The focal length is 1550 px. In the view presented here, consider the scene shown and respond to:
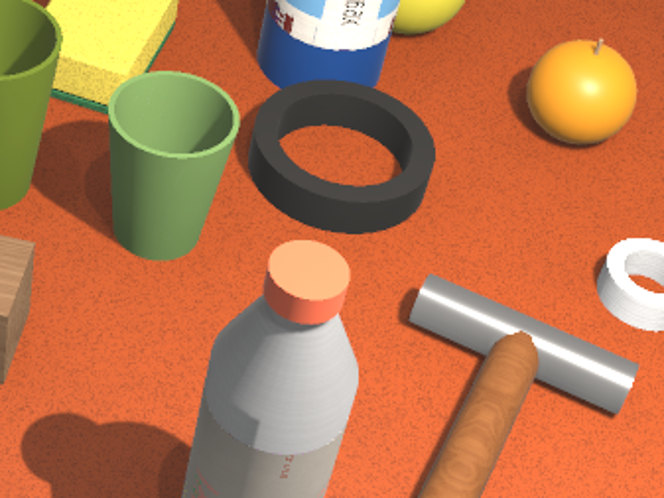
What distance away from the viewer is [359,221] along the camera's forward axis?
0.836 metres

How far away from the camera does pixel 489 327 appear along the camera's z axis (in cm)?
78.1

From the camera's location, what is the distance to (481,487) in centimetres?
71.5

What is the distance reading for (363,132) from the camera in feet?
2.961

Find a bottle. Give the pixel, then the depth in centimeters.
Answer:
(268,432), 58.7 centimeters

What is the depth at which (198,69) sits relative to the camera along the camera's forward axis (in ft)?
3.008
